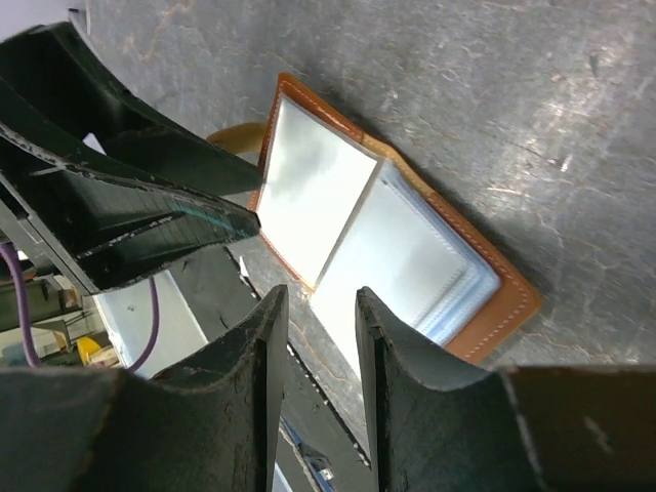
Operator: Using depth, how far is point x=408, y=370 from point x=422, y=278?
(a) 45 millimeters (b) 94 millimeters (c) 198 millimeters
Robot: (b)
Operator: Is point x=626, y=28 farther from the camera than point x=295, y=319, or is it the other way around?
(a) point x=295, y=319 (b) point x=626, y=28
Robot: (a)
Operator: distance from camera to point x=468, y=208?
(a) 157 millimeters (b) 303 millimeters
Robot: (a)
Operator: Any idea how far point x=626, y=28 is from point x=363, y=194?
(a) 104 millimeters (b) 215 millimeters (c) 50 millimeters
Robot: (a)
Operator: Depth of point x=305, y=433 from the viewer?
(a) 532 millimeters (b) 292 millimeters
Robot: (b)
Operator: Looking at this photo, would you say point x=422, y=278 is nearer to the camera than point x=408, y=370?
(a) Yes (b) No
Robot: (b)
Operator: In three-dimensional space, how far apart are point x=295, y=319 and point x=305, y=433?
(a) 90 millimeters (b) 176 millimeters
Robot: (a)
